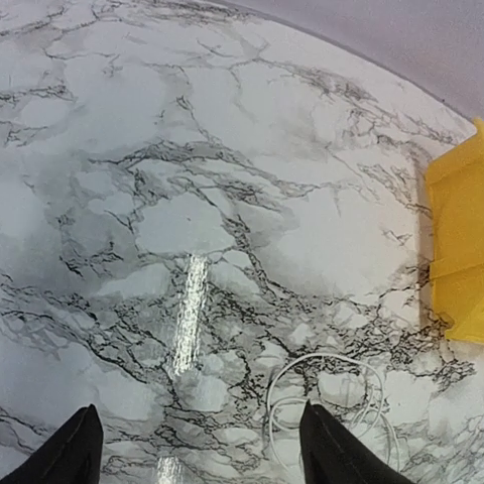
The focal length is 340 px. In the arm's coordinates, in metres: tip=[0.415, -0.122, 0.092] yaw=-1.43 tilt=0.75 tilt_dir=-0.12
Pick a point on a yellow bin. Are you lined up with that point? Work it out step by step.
Yellow bin: at (470, 180)
Spot straight below the gripper: (164, 391)
Error right in the picture ~ 0.231 m
Error up in the picture ~ 0.134 m
Picture right, in the arm's axes = (cos(yaw), sin(yaw)) = (cos(-1.43), sin(-1.43)) = (0.140, -0.990)
Picture up, in the arm's axes = (-sin(yaw), cos(yaw)) = (0.990, 0.140)
Move = error right * picture right + error up * picture up = 0.231 * (0.140, -0.990) + 0.134 * (0.990, 0.140) = (0.165, -0.210) m
Goal = tip + move = (0.415, -0.122) + (0.165, -0.210) = (0.580, -0.332) m
Distance to move = sqrt(0.165**2 + (-0.210)**2) = 0.267 m
Lined up (within 0.02 m)? 0.267 >= 0.02, so no
